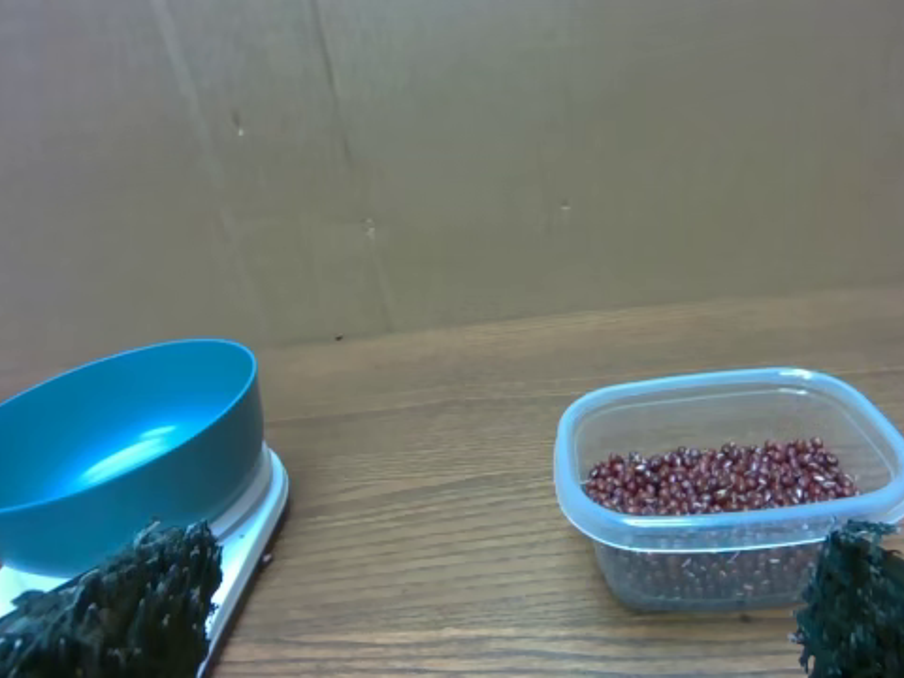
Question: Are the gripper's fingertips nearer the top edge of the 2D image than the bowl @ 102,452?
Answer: No.

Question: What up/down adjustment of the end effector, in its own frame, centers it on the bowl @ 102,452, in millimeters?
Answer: The up/down move of the end effector in its own frame that lines it up with the bowl @ 102,452 is 166 mm down.

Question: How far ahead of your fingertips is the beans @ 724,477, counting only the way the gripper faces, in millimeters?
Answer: The beans @ 724,477 is 184 mm ahead.

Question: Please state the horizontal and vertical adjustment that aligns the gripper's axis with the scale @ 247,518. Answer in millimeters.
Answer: It's 165 mm left and 180 mm down in the gripper's frame.

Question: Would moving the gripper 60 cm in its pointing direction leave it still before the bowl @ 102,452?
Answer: no

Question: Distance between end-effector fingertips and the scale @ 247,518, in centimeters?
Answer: 32.4 cm in a straight line.

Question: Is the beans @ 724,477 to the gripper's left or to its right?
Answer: From what I can see, right.

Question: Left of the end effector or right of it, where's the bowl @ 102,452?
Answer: left

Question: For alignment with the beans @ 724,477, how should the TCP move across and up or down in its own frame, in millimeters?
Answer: The sideways and vertical offset from the gripper's axis to the beans @ 724,477 is 103 mm right and 125 mm down.

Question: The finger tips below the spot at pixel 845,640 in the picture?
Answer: No.

